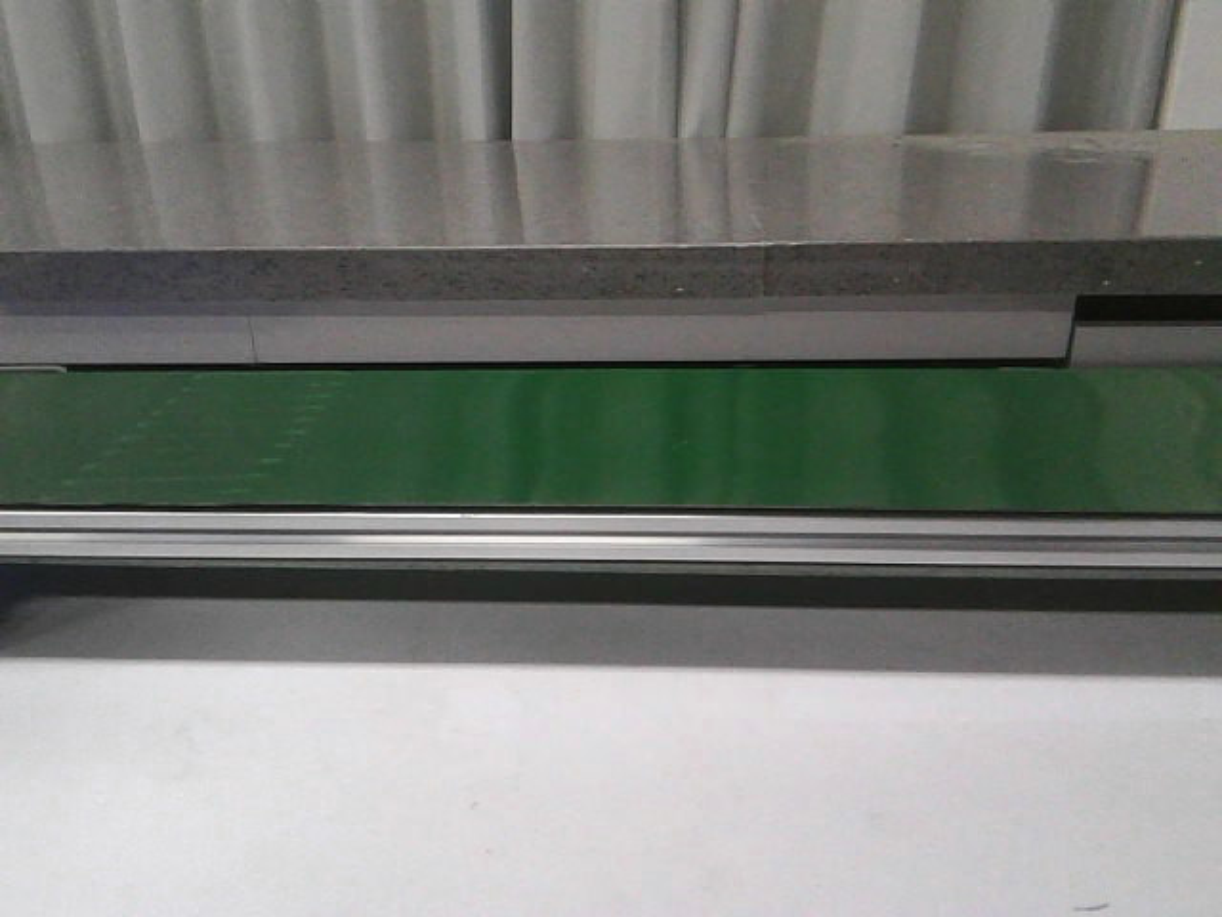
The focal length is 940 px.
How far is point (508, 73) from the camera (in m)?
1.223
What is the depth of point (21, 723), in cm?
35.1
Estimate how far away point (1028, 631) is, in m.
0.391
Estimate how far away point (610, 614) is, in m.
0.411
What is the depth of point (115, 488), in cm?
37.3
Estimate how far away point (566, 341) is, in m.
0.696
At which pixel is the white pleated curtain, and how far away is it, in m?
(73, 71), 1.260 m
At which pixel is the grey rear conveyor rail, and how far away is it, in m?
(1152, 331), 0.669 m
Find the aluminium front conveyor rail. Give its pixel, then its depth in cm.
(27, 535), 37.6 cm
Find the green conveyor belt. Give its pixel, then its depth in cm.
(814, 438), 40.5 cm
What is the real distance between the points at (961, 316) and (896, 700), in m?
0.398
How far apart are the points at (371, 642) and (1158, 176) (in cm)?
122.0
